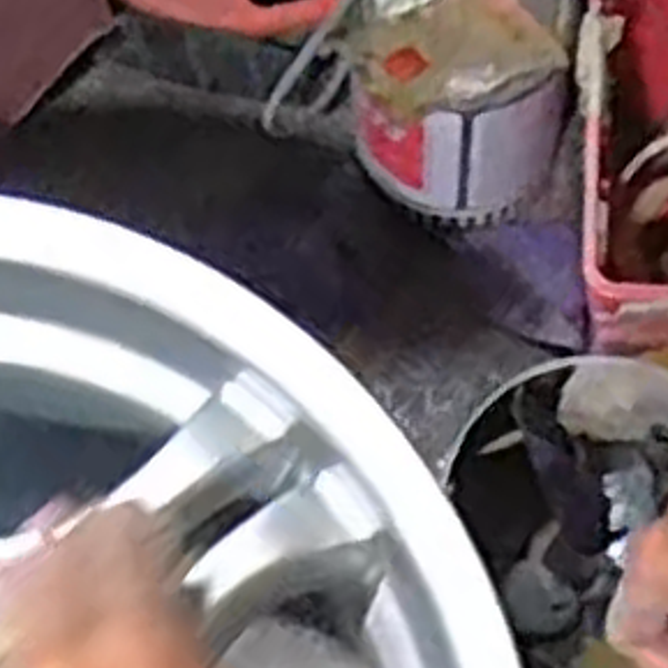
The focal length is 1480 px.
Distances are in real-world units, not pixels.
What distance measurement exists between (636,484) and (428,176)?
177 millimetres

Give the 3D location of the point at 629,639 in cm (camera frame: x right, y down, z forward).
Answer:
(10.8, 11.1, 53.3)

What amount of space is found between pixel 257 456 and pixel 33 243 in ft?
0.365

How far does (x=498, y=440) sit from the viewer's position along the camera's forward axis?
66.2 cm

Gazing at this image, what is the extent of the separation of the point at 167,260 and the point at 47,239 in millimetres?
45

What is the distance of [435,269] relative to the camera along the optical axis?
2.471ft

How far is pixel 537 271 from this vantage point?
2.422 feet

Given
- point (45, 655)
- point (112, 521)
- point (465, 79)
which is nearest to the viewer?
point (45, 655)

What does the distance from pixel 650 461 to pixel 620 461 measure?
0.56 inches

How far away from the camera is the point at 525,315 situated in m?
0.735

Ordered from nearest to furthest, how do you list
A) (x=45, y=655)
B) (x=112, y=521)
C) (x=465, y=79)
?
1. (x=45, y=655)
2. (x=112, y=521)
3. (x=465, y=79)

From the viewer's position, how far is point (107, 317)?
54.8 cm

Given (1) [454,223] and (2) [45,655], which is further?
(1) [454,223]

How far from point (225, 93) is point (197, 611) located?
0.347m

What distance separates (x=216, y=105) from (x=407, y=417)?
0.624 feet

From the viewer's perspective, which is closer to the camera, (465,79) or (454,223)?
(465,79)

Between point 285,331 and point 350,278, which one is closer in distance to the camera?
point 285,331

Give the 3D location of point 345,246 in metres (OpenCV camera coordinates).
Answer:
(0.006, -0.045, 0.763)

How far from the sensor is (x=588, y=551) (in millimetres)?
660

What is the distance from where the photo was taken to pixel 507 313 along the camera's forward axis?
2.421ft

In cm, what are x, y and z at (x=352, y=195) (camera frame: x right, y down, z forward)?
(1.0, -7.1, 76.0)

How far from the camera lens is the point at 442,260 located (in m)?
0.753

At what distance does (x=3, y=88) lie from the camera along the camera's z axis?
0.778m
